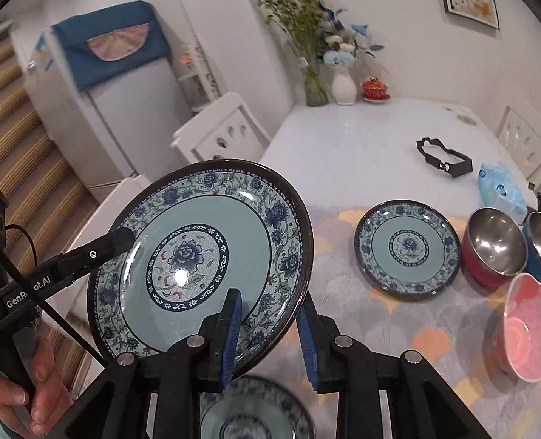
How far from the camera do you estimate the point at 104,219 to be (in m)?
0.362

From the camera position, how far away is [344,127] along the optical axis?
655mm

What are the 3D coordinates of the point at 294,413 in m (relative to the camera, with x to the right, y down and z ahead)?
(0.029, 0.214, 0.190)

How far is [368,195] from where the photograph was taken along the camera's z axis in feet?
1.395

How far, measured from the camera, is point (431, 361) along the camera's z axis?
0.192 m

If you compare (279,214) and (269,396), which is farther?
(269,396)

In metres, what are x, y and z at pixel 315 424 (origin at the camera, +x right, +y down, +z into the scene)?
(0.053, 0.228, 0.182)

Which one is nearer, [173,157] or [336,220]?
[336,220]

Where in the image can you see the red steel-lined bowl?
[491,248]

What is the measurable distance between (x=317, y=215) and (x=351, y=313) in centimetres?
18.6

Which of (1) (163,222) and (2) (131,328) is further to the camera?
(1) (163,222)

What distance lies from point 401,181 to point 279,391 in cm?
44.2

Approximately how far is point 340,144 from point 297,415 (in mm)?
601

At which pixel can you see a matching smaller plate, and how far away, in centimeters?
(408,248), 30.9 centimeters

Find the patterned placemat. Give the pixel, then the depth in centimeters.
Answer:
(376, 333), 24.4 centimeters

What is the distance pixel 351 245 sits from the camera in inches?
13.62

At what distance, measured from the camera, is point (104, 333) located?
119mm

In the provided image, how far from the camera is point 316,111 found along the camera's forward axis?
2.618ft

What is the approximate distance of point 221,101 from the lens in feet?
2.148

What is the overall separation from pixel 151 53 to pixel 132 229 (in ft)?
3.473
